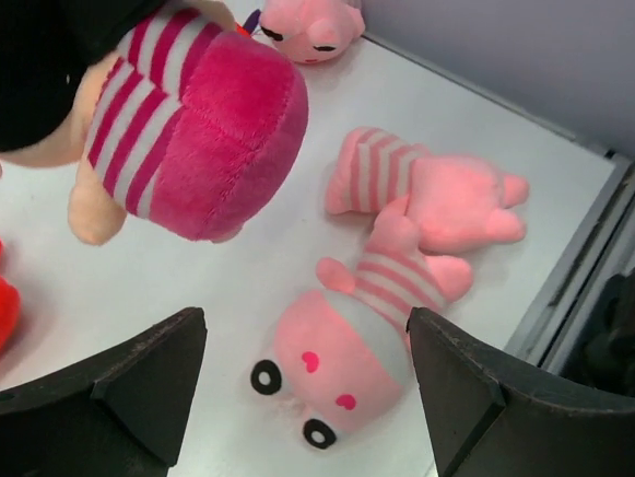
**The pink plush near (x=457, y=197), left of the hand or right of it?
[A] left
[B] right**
B

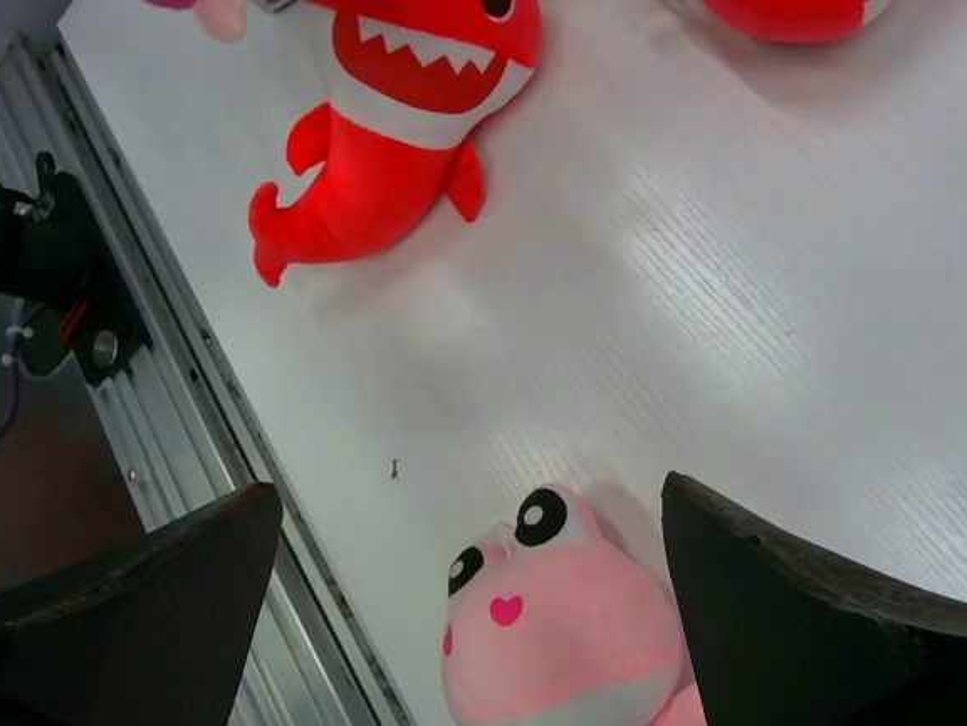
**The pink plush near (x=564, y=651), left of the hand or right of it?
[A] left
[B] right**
B

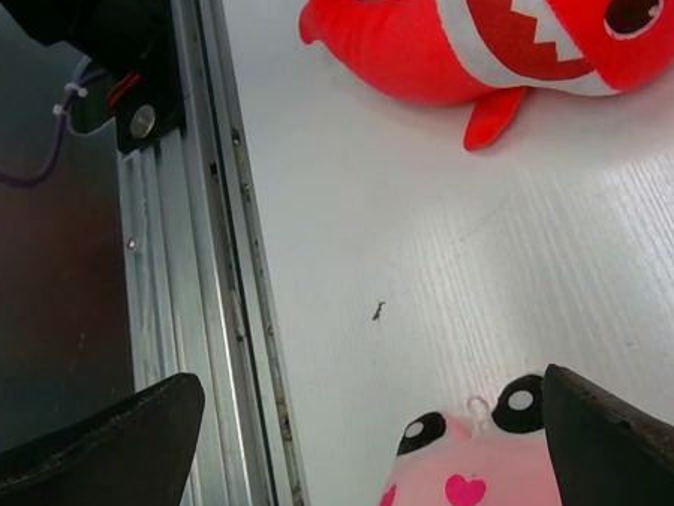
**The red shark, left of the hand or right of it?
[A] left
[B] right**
B

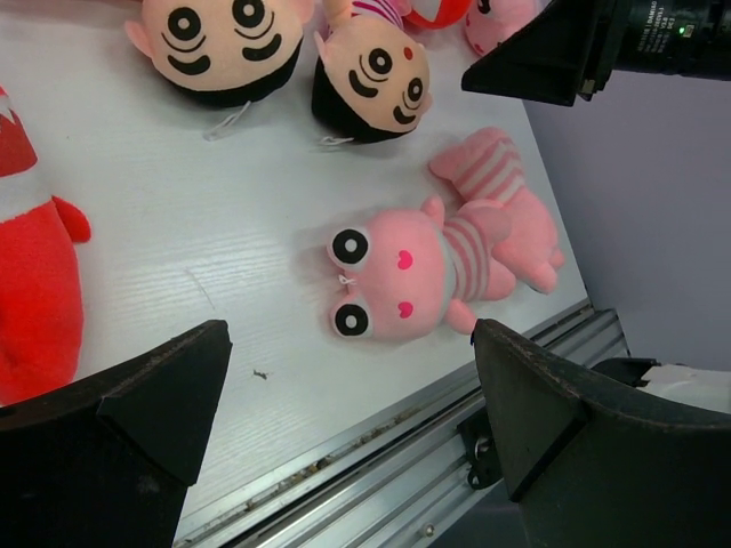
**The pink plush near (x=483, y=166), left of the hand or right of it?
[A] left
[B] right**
B

